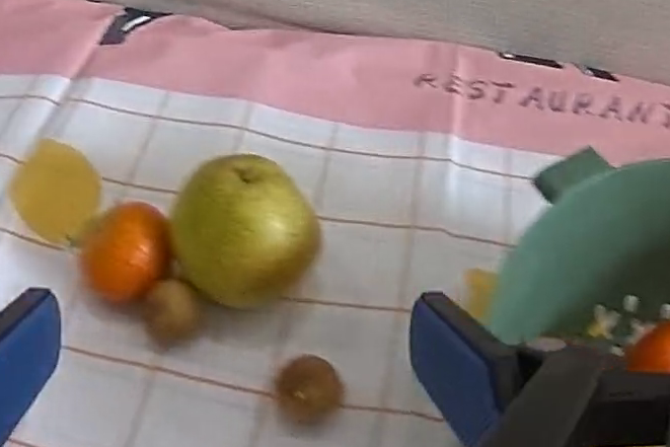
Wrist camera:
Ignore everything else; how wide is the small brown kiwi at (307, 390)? 0.026 m
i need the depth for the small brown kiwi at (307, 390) 0.279 m
